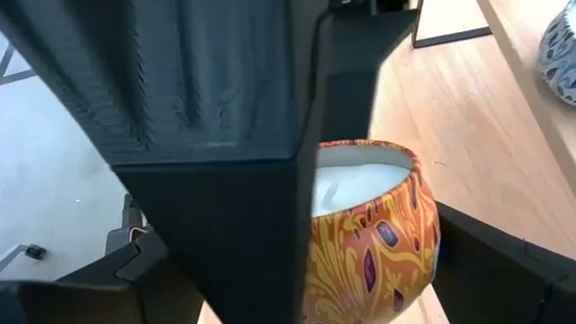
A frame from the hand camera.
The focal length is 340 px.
How far does pixel (365, 192) sit from pixel (255, 52)?
a: 3.4 cm b: 1.0 cm c: 1.8 cm d: 6.3 cm
-> d
How far does pixel (571, 231) sit from pixel (186, 315)?
a: 31.7 cm b: 17.0 cm
-> a
How far does pixel (97, 205) sit from pixel (21, 142)?
a: 70.2 cm b: 132.3 cm
-> a
Is pixel (64, 225) further away from the camera than pixel (365, 192)?
a: Yes b: No
-> a
Estimate depth: pixel (97, 205).
a: 139.7 cm b: 80.5 cm
-> a
What is the depth value of pixel (255, 52)?
a: 1.6 cm b: 0.8 cm c: 3.5 cm
-> c
i need the depth for pixel (571, 231)
a: 14.0 cm b: 27.3 cm
-> b
